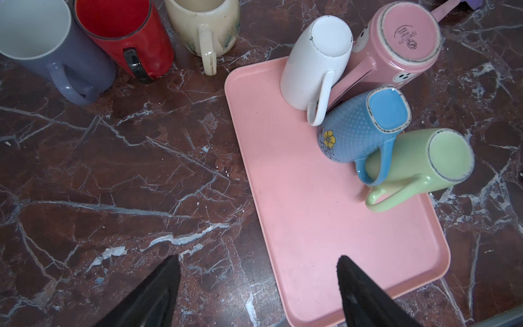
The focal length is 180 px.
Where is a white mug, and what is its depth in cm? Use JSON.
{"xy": [318, 57], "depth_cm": 21.3}
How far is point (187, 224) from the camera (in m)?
0.269
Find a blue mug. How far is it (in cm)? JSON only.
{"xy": [362, 126], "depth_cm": 21.1}
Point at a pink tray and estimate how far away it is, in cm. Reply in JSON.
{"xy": [318, 224], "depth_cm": 28.2}
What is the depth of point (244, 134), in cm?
29.4
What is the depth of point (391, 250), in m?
0.285
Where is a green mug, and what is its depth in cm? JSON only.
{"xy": [433, 154], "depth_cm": 20.2}
